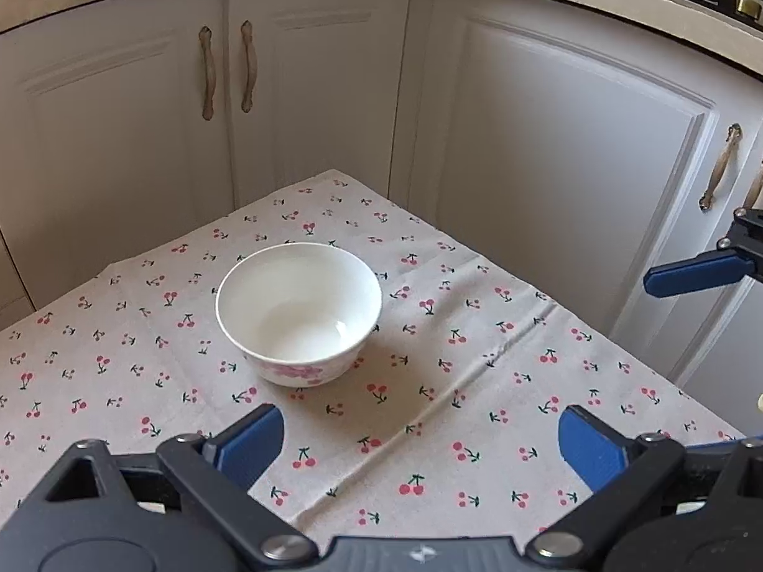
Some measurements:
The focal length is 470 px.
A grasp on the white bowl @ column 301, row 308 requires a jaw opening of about 10.4 cm.
